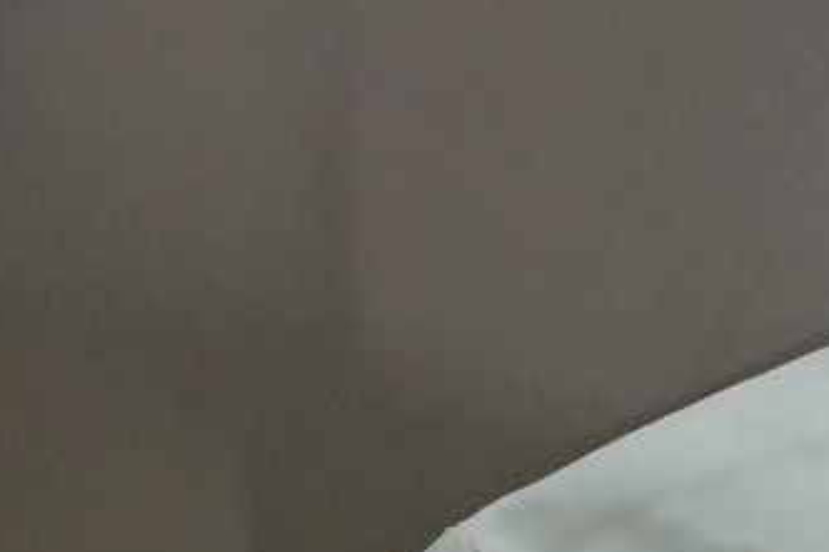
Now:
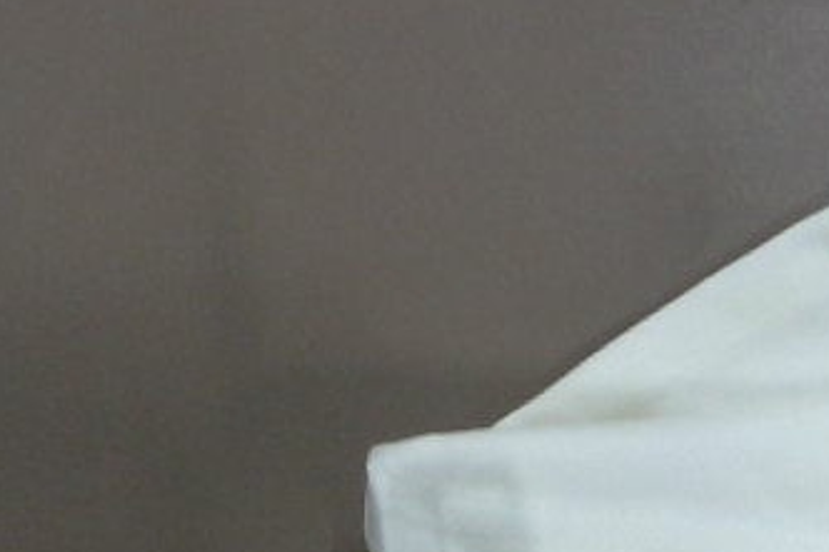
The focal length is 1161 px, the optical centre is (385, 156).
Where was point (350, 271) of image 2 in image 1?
[386, 328]
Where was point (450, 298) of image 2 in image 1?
[475, 369]
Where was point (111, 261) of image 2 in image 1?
[167, 283]
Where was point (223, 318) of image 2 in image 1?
[261, 354]
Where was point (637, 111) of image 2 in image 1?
[685, 216]
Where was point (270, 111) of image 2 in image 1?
[335, 164]
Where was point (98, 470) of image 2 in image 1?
[127, 477]
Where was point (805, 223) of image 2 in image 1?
out of view
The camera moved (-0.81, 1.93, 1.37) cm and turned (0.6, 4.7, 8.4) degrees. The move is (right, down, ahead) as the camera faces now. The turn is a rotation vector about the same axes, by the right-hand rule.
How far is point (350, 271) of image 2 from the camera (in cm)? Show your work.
In image 1: (386, 328)
Lens distortion: small
With the camera's turn undone = (386, 328) rotated by (-0.6, -4.7, -8.4) degrees = (317, 346)
Disparity in y = 346 - 271 = 75 px
Pixels from centre = 346 - 156 = 190 px
Depth = (focal length * move down - pixels from centre * move ahead) / disparity = (1161 * 1.93 - 190 * 1.37) / 75 = (2240.73 - 260.3) / 75 = 1980.43 / 75 = 26.4 cm
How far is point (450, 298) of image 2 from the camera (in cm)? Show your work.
In image 1: (475, 369)
Lens distortion: small
With the camera's turn undone = (475, 369) rotated by (-0.6, -4.7, -8.4) degrees = (411, 372)
Disparity in y = 372 - 298 = 74 px
Pixels from centre = 372 - 156 = 216 px
Depth = (focal length * move down - pixels from centre * move ahead) / disparity = (1161 * 1.93 - 216 * 1.37) / 74 = (2240.73 - 295.92) / 74 = 1944.81 / 74 = 26.3 cm
